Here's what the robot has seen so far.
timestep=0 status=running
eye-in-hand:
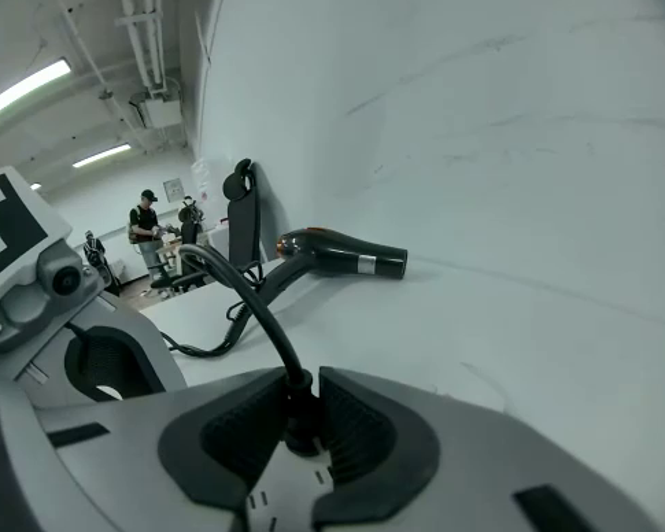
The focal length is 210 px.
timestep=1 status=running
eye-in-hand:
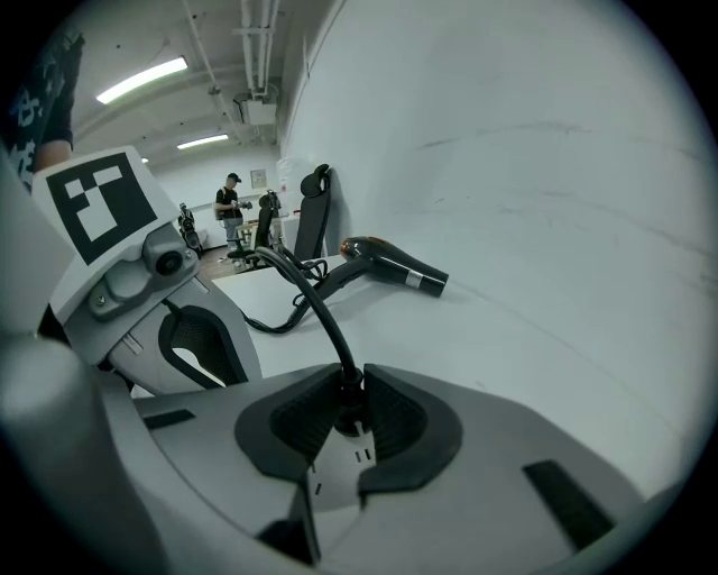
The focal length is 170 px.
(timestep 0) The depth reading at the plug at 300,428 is 0.093 meters.
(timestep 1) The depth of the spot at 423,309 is 0.272 meters.
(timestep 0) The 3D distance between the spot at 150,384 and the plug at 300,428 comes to 0.094 meters.
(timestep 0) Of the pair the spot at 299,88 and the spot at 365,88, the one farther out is the spot at 299,88.
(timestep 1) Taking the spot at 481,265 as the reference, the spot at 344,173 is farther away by 0.442 meters.
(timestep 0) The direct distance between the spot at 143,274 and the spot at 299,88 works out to 5.467 meters.
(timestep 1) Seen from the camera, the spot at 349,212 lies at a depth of 0.780 meters.
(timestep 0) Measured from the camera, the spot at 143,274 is 3.721 meters away.
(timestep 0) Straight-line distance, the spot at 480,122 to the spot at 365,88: 0.224 meters.
